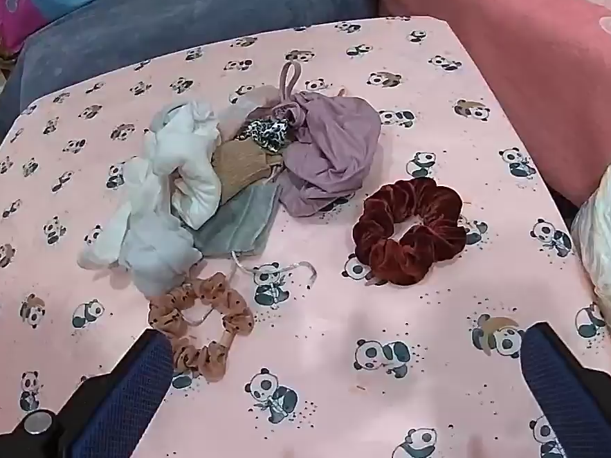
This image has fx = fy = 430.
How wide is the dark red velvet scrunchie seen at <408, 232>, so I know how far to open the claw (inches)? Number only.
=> 3.4
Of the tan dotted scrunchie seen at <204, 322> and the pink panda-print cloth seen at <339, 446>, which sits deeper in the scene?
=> tan dotted scrunchie
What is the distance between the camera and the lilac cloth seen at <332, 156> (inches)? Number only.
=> 12.1
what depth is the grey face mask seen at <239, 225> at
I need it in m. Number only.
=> 0.320
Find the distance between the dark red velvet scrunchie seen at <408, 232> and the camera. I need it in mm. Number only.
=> 297
